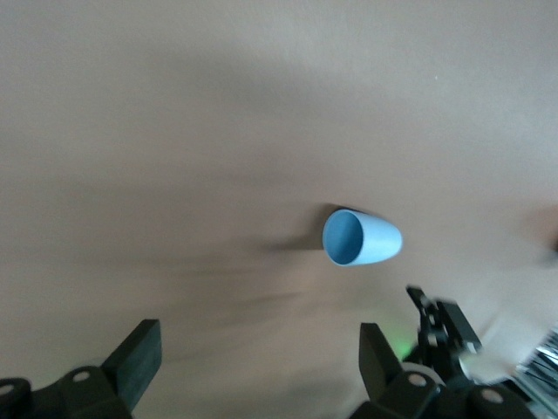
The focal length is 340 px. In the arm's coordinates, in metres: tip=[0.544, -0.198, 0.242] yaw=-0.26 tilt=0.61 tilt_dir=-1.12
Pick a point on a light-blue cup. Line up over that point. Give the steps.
Light-blue cup: at (347, 243)
Going straight down, the gripper lands at: (173, 164)
Gap right in the image ≈ 0.223 m
Gap up in the image ≈ -0.164 m
Image right, in the arm's axes = (cos(yaw), sin(yaw)) = (cos(-0.26), sin(-0.26)) = (0.966, -0.257)
Image up, in the arm's axes = (-sin(yaw), cos(yaw)) = (0.257, 0.966)
Move = gap right · image right + gap up · image up = 0.223 · (0.966, -0.257) + (-0.164) · (0.257, 0.966) = (0.173, -0.216) m
Goal = tip + move = (0.544, -0.198) + (0.173, -0.216) = (0.717, -0.414) m
Distance to move = √(0.173² + (-0.216)²) = 0.277 m
Already lined up (within 0.02 m)? 0.277 ≥ 0.02, so no
